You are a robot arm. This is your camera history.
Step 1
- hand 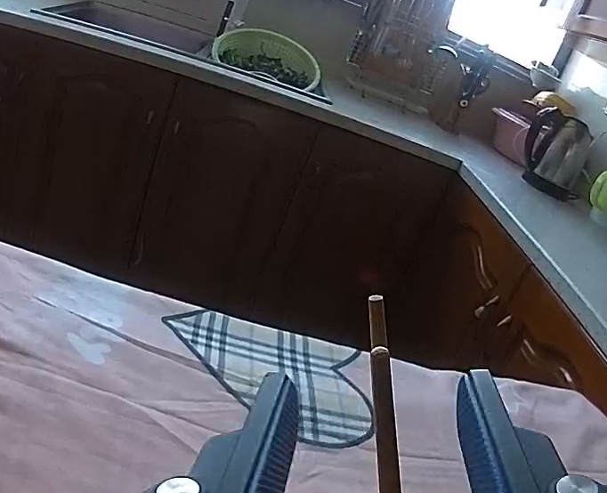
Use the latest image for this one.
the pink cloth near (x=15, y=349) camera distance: 0.38m
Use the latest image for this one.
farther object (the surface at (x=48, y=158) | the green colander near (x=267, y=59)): The green colander near (x=267, y=59)
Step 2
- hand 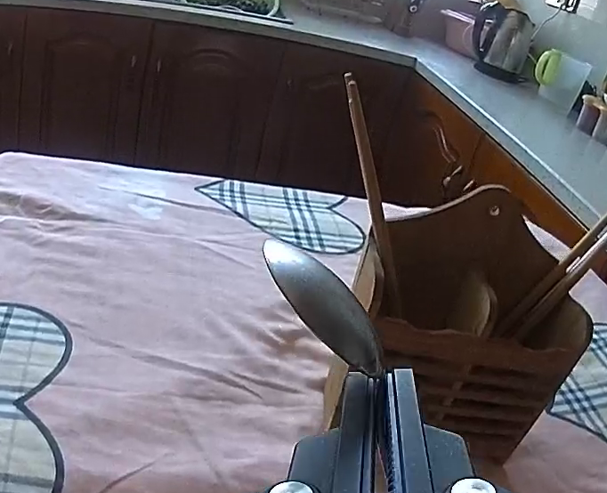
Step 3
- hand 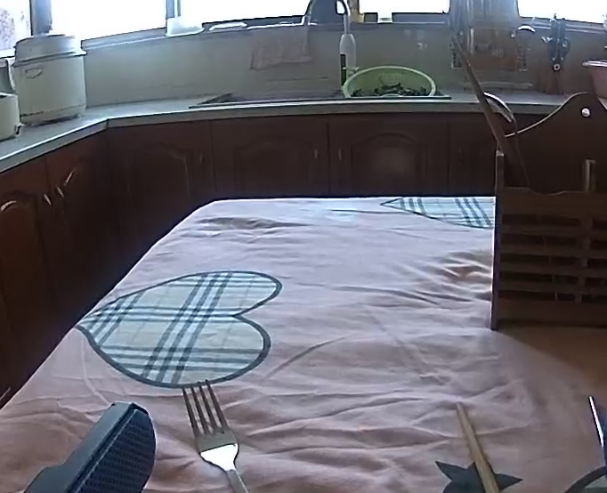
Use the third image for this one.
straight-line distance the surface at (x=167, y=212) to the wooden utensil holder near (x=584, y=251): 1.55m
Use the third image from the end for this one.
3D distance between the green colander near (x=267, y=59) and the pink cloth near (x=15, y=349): 1.34m
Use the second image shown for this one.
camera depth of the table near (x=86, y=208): 0.59m
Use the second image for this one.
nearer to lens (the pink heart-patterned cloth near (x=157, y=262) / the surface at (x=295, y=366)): The surface at (x=295, y=366)
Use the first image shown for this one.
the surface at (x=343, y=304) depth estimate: 1.56m
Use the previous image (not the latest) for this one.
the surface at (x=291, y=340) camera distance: 0.49m
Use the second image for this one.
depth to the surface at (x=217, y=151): 1.62m
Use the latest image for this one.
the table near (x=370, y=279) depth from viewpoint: 0.57m
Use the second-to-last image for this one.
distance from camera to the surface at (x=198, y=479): 0.35m
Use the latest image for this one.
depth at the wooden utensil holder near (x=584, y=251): 0.43m
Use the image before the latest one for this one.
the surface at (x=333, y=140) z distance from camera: 1.66m
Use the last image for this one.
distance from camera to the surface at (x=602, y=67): 1.86m
